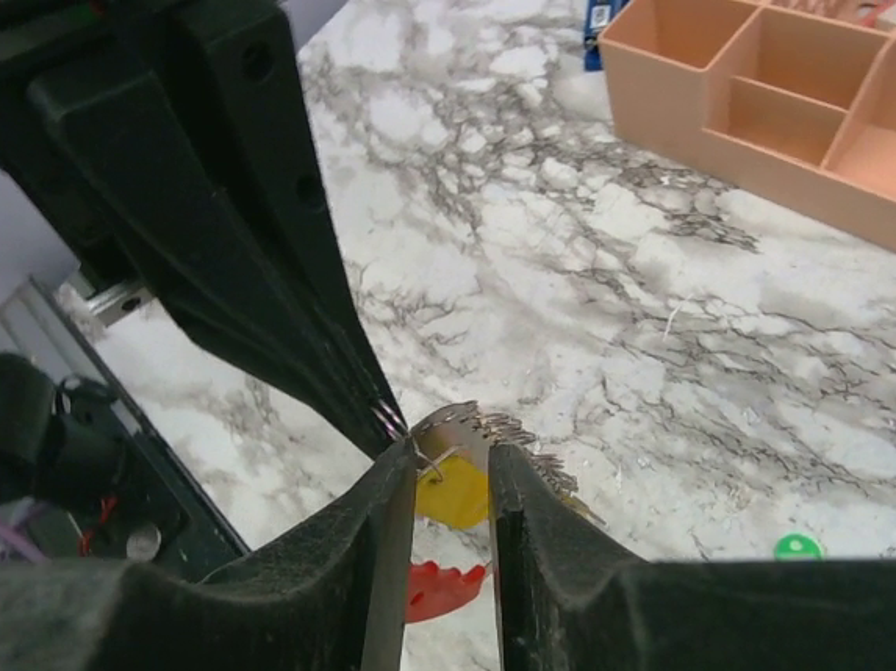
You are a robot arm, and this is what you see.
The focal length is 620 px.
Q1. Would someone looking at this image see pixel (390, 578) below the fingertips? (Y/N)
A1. Y.

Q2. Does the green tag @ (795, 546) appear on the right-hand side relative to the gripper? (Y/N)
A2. Y

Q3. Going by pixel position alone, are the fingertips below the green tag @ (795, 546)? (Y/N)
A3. N.

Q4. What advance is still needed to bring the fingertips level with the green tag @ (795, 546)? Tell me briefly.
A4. It's 0.055m.

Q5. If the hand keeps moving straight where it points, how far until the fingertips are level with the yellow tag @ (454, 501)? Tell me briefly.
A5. 0.014m along the approach axis.

